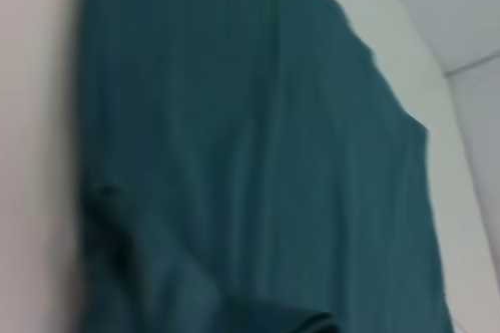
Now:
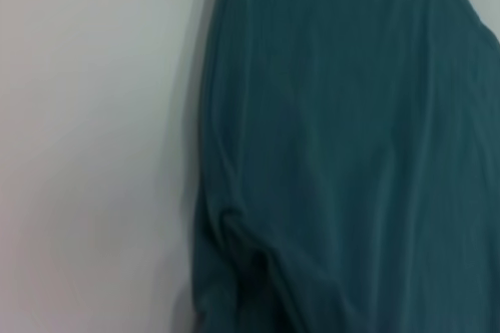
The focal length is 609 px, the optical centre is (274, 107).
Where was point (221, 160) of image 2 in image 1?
[95, 148]
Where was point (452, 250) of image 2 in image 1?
[303, 201]
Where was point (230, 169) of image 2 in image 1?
[103, 154]
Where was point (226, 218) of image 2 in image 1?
[103, 197]
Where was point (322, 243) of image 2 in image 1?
[189, 209]
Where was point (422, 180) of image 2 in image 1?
[276, 144]
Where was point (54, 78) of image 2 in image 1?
out of view
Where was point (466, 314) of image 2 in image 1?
[316, 253]
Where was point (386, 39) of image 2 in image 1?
[241, 19]
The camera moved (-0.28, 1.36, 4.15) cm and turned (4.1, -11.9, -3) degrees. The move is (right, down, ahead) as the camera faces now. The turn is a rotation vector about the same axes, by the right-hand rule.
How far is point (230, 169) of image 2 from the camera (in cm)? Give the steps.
Match in image 1: (103, 154)
Lens distortion: small
Corrected for the turn = (103, 154) rotated by (-4.1, 11.9, 3) degrees = (230, 190)
Parallax in y = 190 - 169 = 21 px
Pixels from centre = 190 - 107 = 83 px
Depth = (focal length · move down - pixels from centre · move ahead) / parallax = (609 · 1.36 - 83 · 4.15) / 21 = (828.24 - 344.45) / 21 = 483.79 / 21 = 23.0 cm
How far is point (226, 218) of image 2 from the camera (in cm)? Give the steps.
Match in image 1: (103, 197)
Lens distortion: small
Corrected for the turn = (103, 197) rotated by (-4.1, 11.9, 3) degrees = (227, 232)
Parallax in y = 232 - 218 = 14 px
Pixels from centre = 232 - 107 = 125 px
Depth = (focal length · move down - pixels from centre · move ahead) / parallax = (609 · 1.36 - 125 · 4.15) / 14 = (828.24 - 518.75) / 14 = 309.49 / 14 = 22.1 cm
